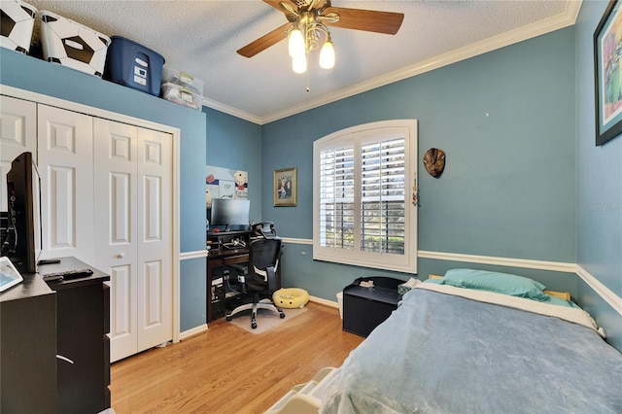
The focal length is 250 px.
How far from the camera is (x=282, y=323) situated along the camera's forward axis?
2852mm

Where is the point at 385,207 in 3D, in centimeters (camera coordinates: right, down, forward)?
(85, 1, 287)

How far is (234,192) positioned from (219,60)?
180cm

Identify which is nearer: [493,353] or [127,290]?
[493,353]

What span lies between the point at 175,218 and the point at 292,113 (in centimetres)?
228

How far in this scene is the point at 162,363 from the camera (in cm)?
209

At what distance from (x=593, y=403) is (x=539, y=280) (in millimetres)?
1543

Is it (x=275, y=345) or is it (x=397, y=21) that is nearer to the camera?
(x=397, y=21)

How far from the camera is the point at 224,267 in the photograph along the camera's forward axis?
3285 mm

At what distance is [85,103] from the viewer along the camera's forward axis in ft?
6.43

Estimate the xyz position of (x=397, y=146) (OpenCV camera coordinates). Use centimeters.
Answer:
(96, -67, 280)

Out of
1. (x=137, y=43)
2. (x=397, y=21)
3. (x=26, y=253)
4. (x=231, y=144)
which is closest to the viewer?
(x=26, y=253)

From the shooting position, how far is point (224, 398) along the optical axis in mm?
1704

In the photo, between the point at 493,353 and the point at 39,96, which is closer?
the point at 493,353

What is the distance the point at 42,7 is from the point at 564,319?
4.09 m

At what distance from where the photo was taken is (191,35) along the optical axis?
2180mm

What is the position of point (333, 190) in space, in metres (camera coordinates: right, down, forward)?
(0.30, -0.21, 3.31)

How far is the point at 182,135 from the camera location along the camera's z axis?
255cm

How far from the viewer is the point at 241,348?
7.61 feet

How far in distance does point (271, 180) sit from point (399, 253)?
90.1 inches

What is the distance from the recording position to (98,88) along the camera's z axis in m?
2.03

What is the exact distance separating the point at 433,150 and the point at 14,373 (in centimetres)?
295

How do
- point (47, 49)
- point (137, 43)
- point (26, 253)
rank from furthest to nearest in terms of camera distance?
point (137, 43)
point (47, 49)
point (26, 253)
